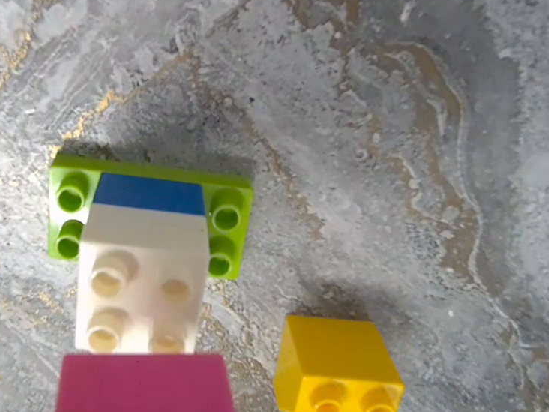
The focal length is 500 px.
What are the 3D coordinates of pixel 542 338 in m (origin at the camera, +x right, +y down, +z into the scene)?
(0.092, 0.044, 0.213)

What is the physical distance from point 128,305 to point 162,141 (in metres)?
0.054

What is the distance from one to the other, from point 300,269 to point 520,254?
0.238 ft

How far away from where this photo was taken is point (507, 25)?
16.0 centimetres

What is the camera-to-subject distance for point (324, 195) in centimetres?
17.3

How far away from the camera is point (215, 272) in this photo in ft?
0.538

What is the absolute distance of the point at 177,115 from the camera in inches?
6.01

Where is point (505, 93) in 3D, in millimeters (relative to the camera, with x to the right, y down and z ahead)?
(65, -31, 169)

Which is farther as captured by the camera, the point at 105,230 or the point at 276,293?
the point at 276,293

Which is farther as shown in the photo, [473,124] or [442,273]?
[442,273]

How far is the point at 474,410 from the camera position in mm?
226

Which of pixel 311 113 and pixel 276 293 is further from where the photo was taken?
pixel 276 293

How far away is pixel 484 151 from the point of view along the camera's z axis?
6.94 inches

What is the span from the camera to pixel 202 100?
0.500 feet

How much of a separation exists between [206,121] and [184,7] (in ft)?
0.105

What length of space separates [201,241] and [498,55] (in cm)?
10.1

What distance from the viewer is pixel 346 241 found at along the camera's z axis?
0.182 metres

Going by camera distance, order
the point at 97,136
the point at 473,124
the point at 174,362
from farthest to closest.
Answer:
1. the point at 473,124
2. the point at 97,136
3. the point at 174,362

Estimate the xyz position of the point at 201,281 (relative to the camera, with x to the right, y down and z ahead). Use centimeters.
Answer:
(-1.9, 1.7, 12.3)

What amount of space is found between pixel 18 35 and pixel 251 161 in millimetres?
80

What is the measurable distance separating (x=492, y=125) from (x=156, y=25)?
105mm

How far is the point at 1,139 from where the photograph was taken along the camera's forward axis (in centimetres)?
14.5

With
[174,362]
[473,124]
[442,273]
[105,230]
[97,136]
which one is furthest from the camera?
[442,273]
